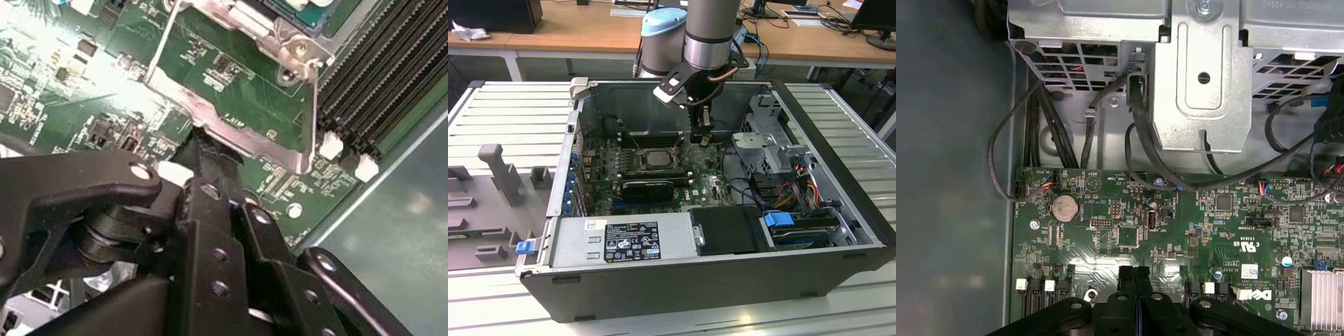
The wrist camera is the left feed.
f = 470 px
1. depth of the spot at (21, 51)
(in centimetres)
Approximately 18.7 cm.
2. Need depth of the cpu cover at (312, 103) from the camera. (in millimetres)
202 mm from the camera.
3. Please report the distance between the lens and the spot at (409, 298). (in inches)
It's about 10.5 in away.
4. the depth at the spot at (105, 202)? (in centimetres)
10.2 cm.
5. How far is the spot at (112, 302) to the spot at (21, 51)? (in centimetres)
Estimated: 14.8 cm.
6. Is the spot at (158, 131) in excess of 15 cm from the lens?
Yes.
